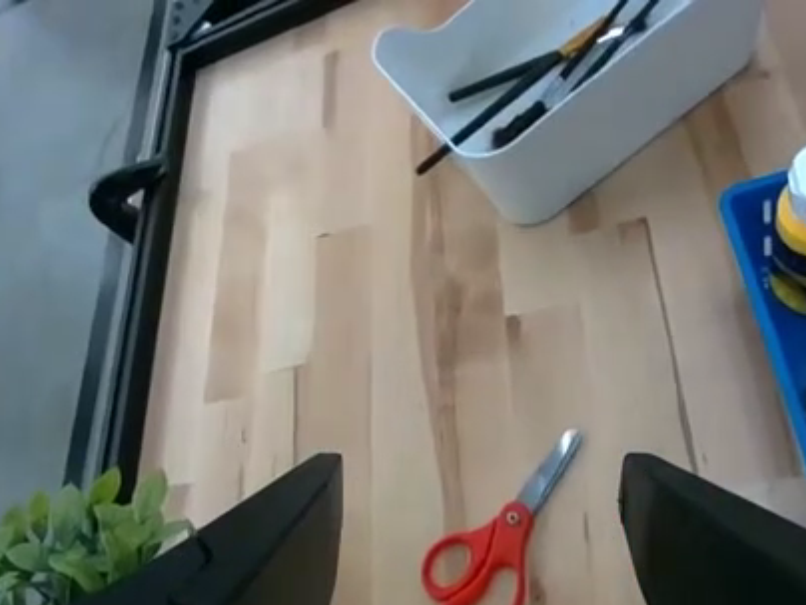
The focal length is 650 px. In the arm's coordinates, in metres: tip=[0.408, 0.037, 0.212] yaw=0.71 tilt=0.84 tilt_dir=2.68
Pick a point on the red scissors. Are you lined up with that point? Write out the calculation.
Red scissors: pixel (495, 550)
Going straight down, the gripper lands at: (645, 585)
Gap right in the image ≈ -0.070 m
Gap up in the image ≈ 0.019 m
Image right, in the arm's axes = (cos(yaw), sin(yaw)) = (cos(0.71), sin(0.71)) = (0.758, 0.652)
Image up, in the arm's axes = (-sin(yaw), cos(yaw)) = (-0.652, 0.758)
Move = gap right * image right + gap up * image up = -0.070 * (0.758, 0.652) + 0.019 * (-0.652, 0.758) = (-0.065, -0.031) m
Target = tip + move = (0.408, 0.037) + (-0.065, -0.031) = (0.343, 0.006) m
Distance to move = sqrt((-0.065)^2 + (-0.031)^2) = 0.072 m
Lined up (within 0.02 m)? 0.072 >= 0.02, so no
